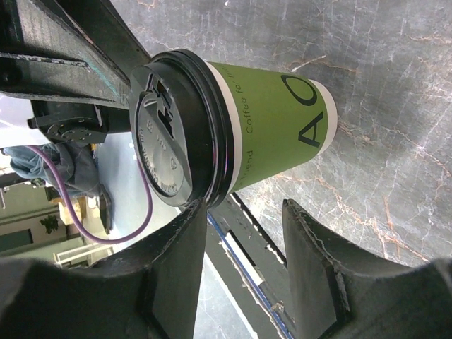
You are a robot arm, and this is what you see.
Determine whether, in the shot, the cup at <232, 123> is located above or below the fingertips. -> In the shot, the cup at <232, 123> is above the fingertips.
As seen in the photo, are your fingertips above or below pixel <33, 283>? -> In the photo, the fingertips are above pixel <33, 283>.
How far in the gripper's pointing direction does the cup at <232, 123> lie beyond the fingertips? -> About 27 millimetres, forward only.
